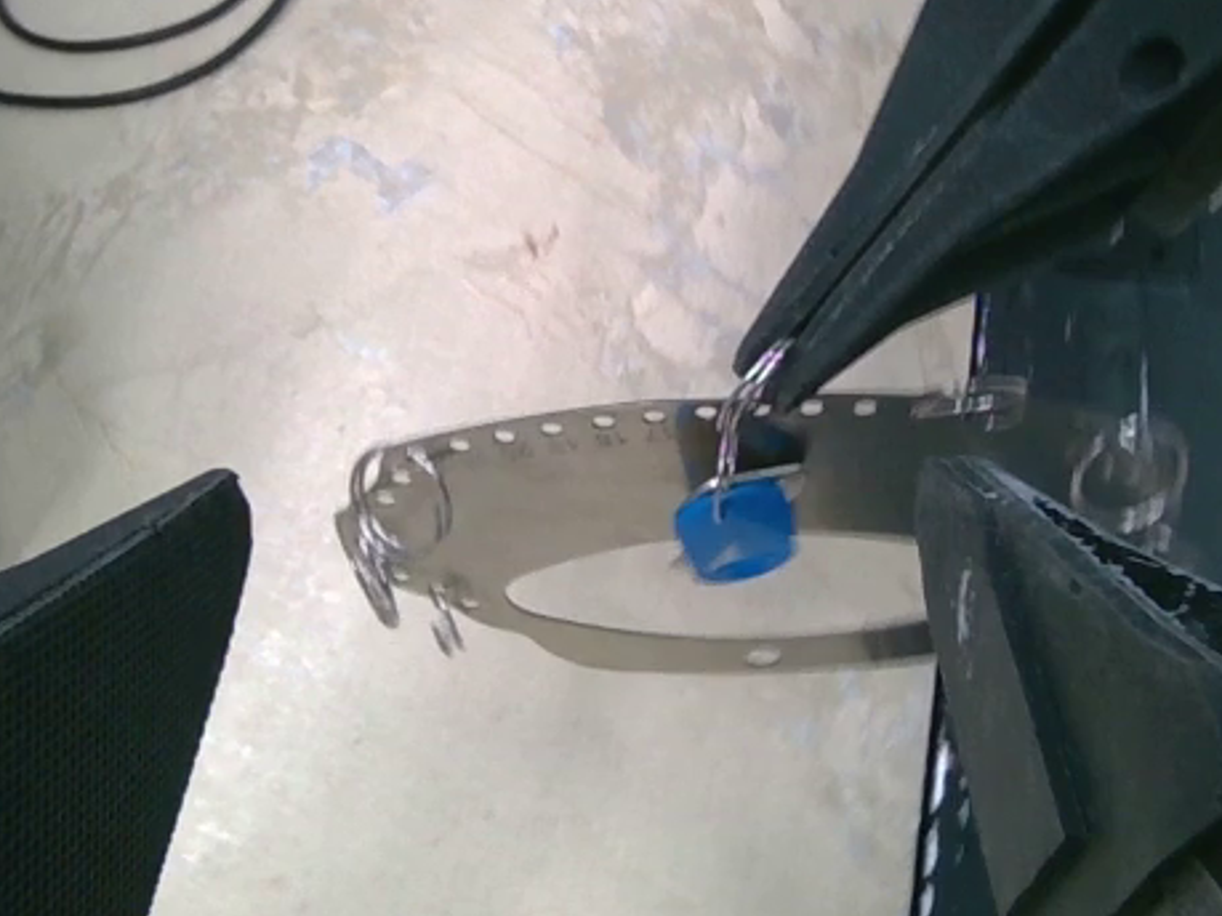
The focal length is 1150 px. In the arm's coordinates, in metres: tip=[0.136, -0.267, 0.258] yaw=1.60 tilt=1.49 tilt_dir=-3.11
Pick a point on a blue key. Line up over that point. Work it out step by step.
Blue key: pixel (738, 533)
Spot straight below the gripper: (651, 857)
Gap right in the picture ≈ 0.021 m
Gap up in the picture ≈ 0.018 m
Picture right, in the arm's axes = (cos(yaw), sin(yaw)) = (cos(1.60), sin(1.60)) = (-0.029, 1.000)
Picture up, in the arm's axes = (-sin(yaw), cos(yaw)) = (-1.000, -0.029)
Move = gap right × picture right + gap up × picture up = 0.021 × (-0.029, 1.000) + 0.018 × (-1.000, -0.029) = (-0.019, 0.020) m
New position = tip + move = (0.136, -0.267) + (-0.019, 0.020) = (0.117, -0.247) m
Distance to move = √((-0.019)² + 0.020²) = 0.028 m
Already lined up (within 0.02 m)? 0.028 ≥ 0.02, so no
